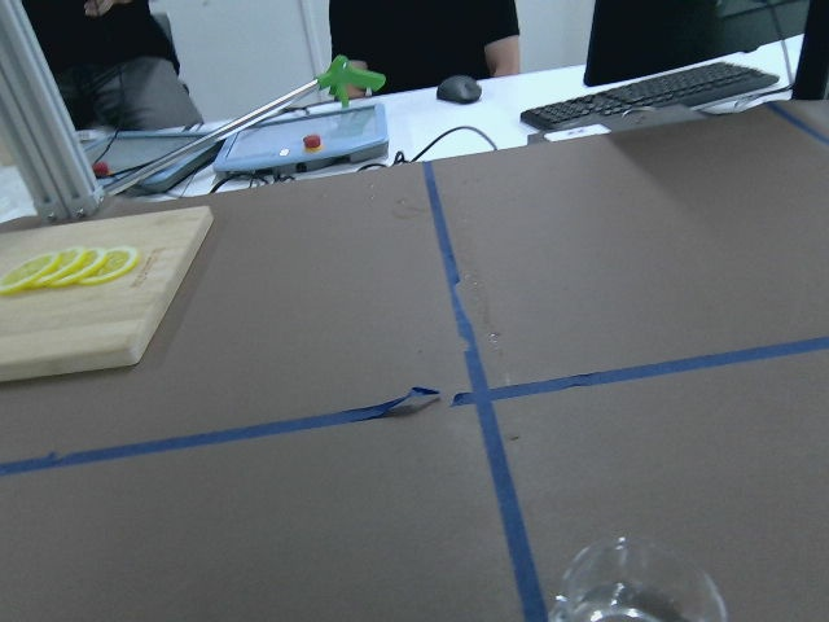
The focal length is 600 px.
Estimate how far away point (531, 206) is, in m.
0.567
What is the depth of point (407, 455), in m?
0.334
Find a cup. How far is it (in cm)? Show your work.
Position in the image: (623, 579)
Opposite edges: (562, 579), (710, 579)
Apparent size = 710 - 562 = 148 px
True size ≈ 6.2 cm
Distance = focal length * true size / apparent size = 600 * 6.2 / 148 = 25.1 cm
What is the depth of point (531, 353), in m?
0.393
